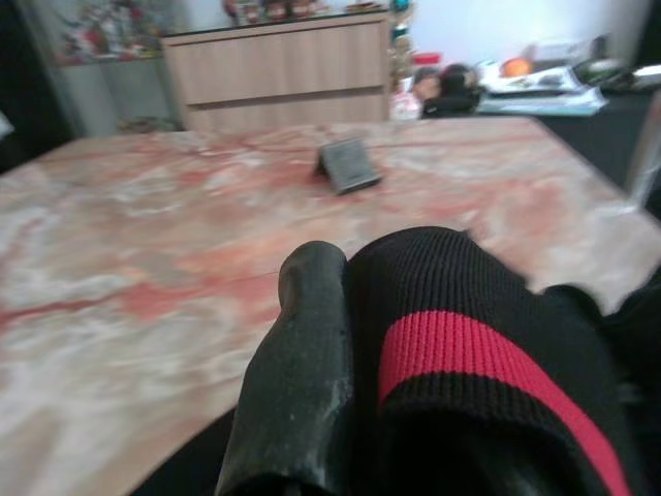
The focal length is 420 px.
Can you tell how much farther the camera is from the spot at pixel <298, 105> than from the spot at pixel <177, 412>, in centimeters? Roughly is fine. Write numbers in words.
Eighty-six centimetres.
Looking at this photo, what's the depth of the spot at pixel <260, 444>, in centimeters? Roughly is fine. Write numbers in words.
Six centimetres.
Using depth, how far is the spot at pixel <298, 105> from the spot at pixel <337, 74>, in centimeters? Roughly is fine. Write numbers in words.
Thirteen centimetres.
For this image, determine the depth of the spot at pixel <237, 348>. Give it in centimeters. Roughly is fine. Write numbers in words.
Twenty-seven centimetres.
From where this photo was taken, how far away is the spot at pixel <567, 475>, in centimeters? Roughly is fine. Write numbers in words.
Six centimetres.
How far from the camera would you say the spot at pixel <305, 393> is, in centimeters? Roughly is fine. Write numbers in words.
Six centimetres.
Estimate the distance that separates the spot at pixel <567, 475> and the spot at pixel <305, 393>. Give it in centimeters. Roughly is fine. Write numbers in words.
Four centimetres.
